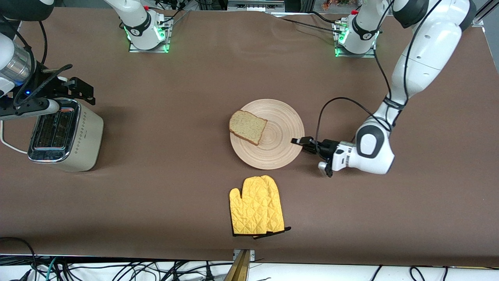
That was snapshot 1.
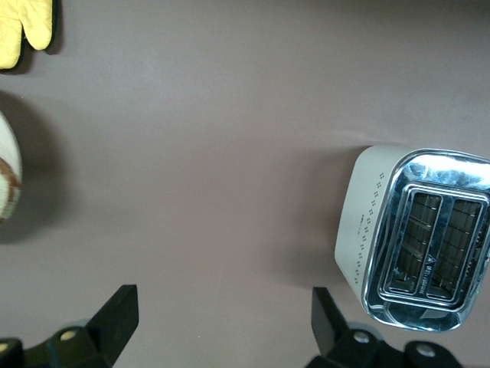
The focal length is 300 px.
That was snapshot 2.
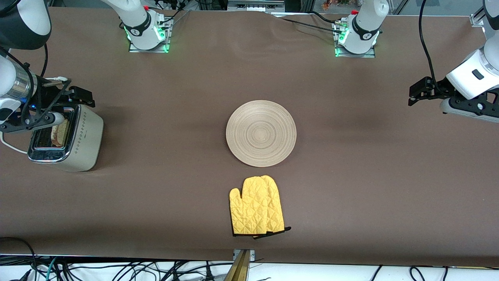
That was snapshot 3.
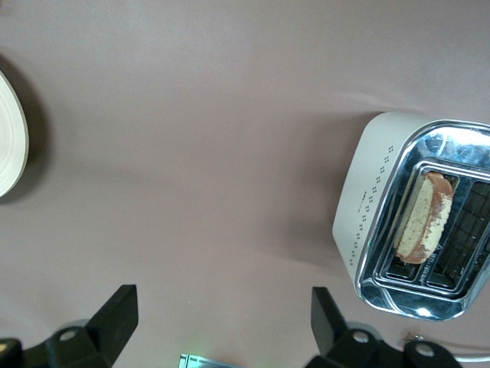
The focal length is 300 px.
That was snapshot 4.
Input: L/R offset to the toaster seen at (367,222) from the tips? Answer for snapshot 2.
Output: 18.7 cm right.
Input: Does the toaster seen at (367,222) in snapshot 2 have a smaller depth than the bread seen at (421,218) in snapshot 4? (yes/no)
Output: No.
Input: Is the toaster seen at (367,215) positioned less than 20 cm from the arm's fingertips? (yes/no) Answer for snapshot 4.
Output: No.
